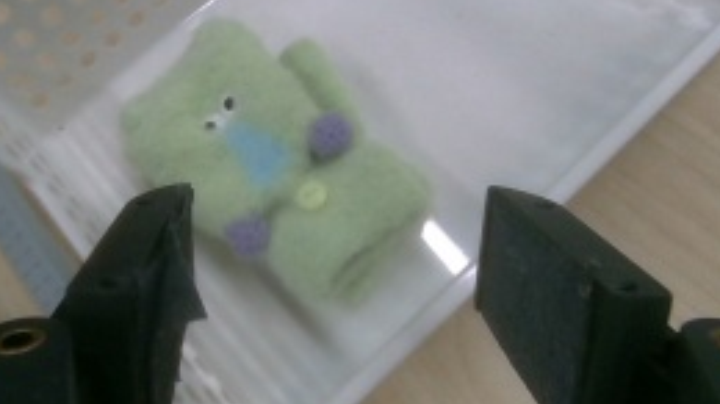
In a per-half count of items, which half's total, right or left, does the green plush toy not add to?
right
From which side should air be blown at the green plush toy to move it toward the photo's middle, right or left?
left
